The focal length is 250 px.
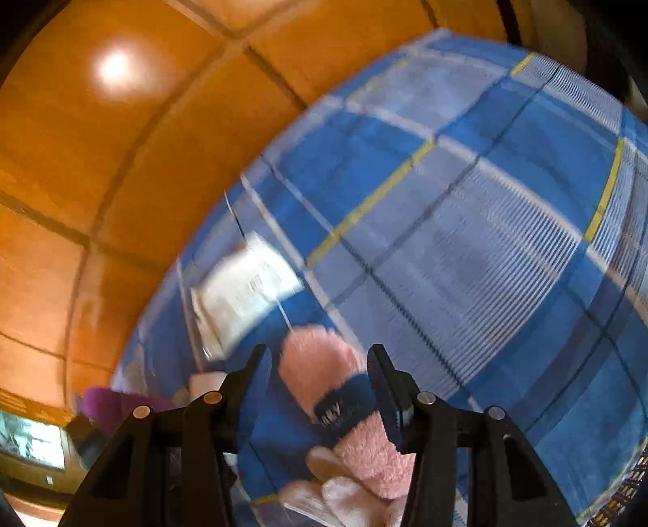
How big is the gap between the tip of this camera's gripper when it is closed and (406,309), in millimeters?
68

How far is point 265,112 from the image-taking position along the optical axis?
309 mm

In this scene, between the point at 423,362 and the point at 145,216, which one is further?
the point at 145,216

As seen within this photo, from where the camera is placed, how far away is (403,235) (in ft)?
0.580

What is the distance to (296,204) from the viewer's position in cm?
25.0

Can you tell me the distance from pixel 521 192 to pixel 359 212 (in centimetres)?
13.7

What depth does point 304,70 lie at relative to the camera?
11.04 inches

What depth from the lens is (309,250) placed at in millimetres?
222

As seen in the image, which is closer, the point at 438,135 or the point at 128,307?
the point at 438,135

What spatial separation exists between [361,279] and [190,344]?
23.0cm

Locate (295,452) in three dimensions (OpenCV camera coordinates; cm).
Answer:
(-1.8, 13.5, 16.5)

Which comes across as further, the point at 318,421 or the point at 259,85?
the point at 259,85

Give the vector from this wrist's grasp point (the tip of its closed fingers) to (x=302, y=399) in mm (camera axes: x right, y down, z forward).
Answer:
(-11, 37, 15)

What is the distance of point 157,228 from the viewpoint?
0.346 m

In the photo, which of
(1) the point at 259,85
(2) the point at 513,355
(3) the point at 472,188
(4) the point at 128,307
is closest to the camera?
(2) the point at 513,355

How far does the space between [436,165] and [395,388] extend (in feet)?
0.596

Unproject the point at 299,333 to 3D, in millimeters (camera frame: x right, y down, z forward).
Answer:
(-12, 33, 163)

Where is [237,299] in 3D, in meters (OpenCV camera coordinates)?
(-0.070, 0.014, 0.211)

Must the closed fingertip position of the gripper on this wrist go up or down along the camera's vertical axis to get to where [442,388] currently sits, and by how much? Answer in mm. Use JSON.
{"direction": "down", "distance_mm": 27}

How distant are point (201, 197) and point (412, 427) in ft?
1.339

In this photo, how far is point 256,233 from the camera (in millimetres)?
271

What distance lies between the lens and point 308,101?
0.323 m

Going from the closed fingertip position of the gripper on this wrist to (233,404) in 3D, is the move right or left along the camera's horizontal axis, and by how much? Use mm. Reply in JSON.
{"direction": "left", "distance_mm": 29}

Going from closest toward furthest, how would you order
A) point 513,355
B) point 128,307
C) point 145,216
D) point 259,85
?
point 513,355, point 259,85, point 145,216, point 128,307

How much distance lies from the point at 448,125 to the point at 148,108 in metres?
0.368

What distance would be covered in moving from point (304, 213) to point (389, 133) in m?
0.122

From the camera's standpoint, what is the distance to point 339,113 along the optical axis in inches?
10.56
